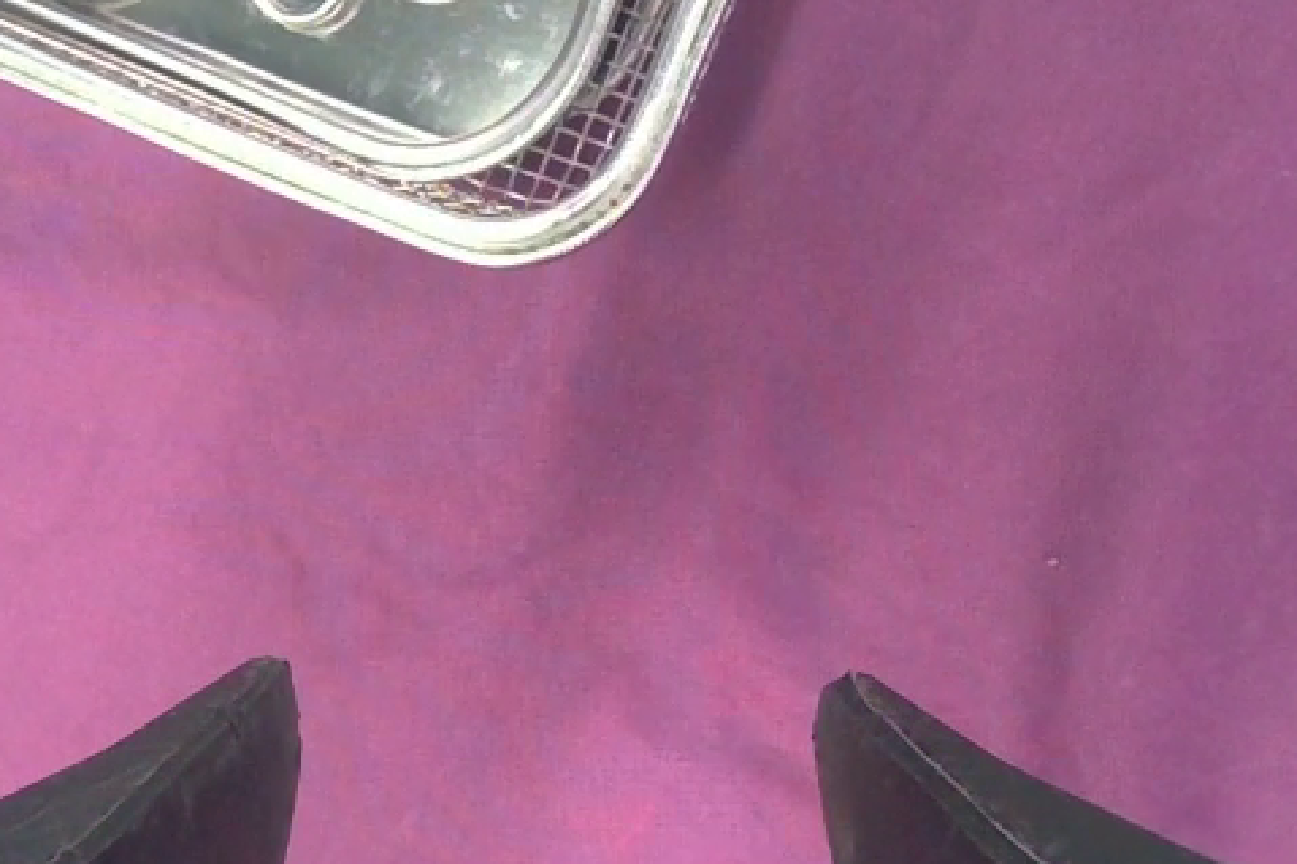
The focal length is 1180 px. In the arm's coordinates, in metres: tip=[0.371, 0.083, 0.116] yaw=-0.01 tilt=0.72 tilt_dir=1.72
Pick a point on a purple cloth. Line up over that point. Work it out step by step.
Purple cloth: pixel (1127, 377)
Going straight down, the gripper lands at: (624, 563)
Gap right in the picture ≈ 0.098 m
Gap up in the picture ≈ 0.039 m
Picture right, in the arm's axes = (cos(yaw), sin(yaw)) = (cos(-0.01), sin(-0.01)) = (1.000, -0.010)
Picture up, in the arm's axes = (-sin(yaw), cos(yaw)) = (0.010, 1.000)
Move = gap right × picture right + gap up × picture up = 0.098 × (1.000, -0.010) + 0.039 × (0.010, 1.000) = (0.098, 0.038) m
New position = tip + move = (0.371, 0.083) + (0.098, 0.038) = (0.469, 0.121) m
Length of the move = √(0.098² + 0.038²) = 0.105 m
Lined up before the move (within 0.02 m)? 0.105 ≥ 0.02, so no
